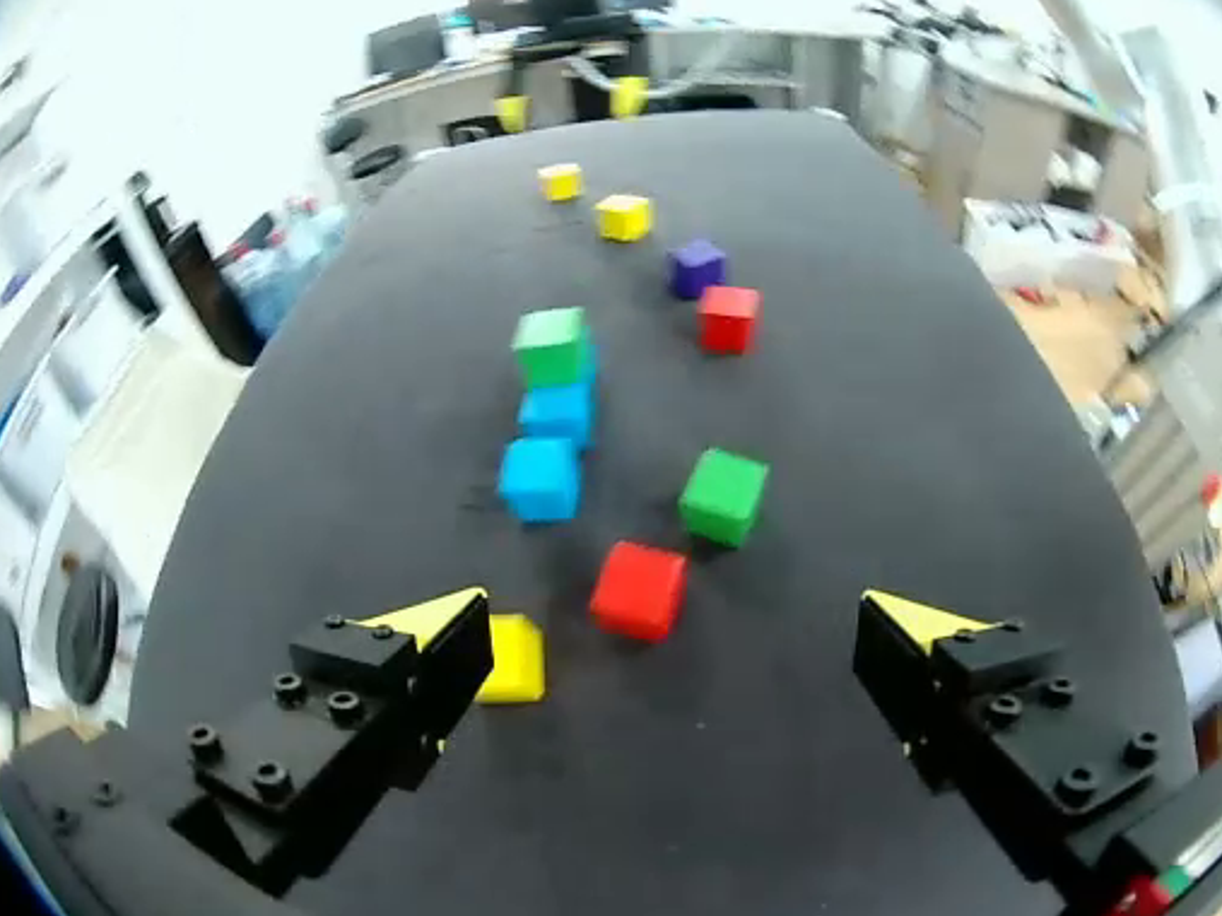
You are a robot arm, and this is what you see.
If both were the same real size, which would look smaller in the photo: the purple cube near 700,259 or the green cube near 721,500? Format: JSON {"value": "the purple cube"}
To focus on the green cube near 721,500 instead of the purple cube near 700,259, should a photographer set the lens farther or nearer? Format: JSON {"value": "nearer"}
